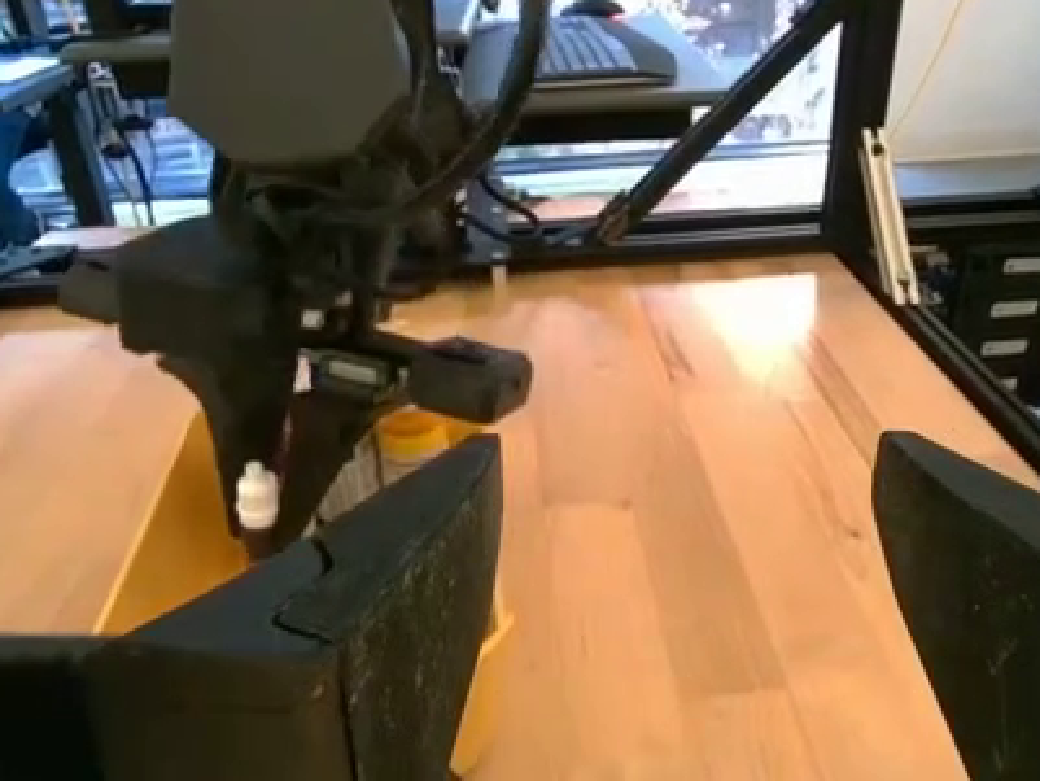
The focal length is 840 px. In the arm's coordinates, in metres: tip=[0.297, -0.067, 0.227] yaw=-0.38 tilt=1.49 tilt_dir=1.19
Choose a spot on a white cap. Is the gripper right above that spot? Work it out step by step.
White cap: at (255, 486)
Spot straight below the gripper: below the image
Error right in the image ≈ -0.132 m
Error up in the image ≈ 0.164 m
Image right, in the arm's axes = (cos(yaw), sin(yaw)) = (cos(-0.38), sin(-0.38)) = (0.929, -0.371)
Image up, in the arm's axes = (-sin(yaw), cos(yaw)) = (0.371, 0.929)
Move = error right · image right + error up · image up = -0.132 · (0.929, -0.371) + 0.164 · (0.371, 0.929) = (-0.062, 0.201) m
New position = tip + move = (0.297, -0.067) + (-0.062, 0.201) = (0.235, 0.134) m
Distance to move = √((-0.062)² + 0.201²) = 0.210 m
Lined up (within 0.02 m)? 0.210 ≥ 0.02, so no
